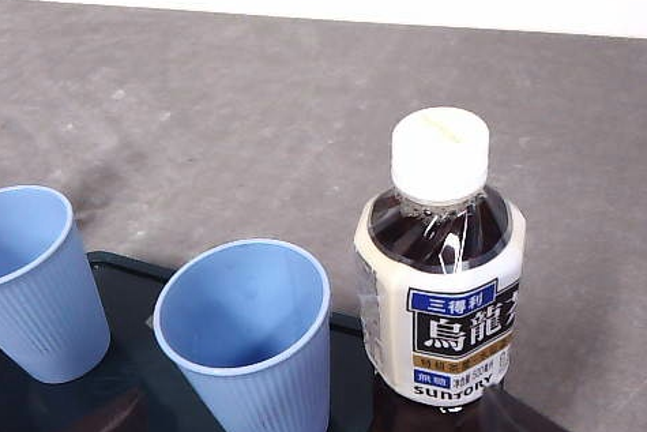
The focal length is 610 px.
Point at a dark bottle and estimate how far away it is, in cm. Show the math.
Pixel: (440, 331)
Edge pixels: (360, 297), (515, 315)
Size in pixels = sqrt((515 - 360)^2 + (315 - 297)^2) = 156 px
True size: about 5.6 cm
Distance from the camera = focal length * true size / size in pixels = 610 * 5.6 / 156 = 21.9 cm
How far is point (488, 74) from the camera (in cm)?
59.8
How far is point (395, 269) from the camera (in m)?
0.207
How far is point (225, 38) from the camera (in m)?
0.717
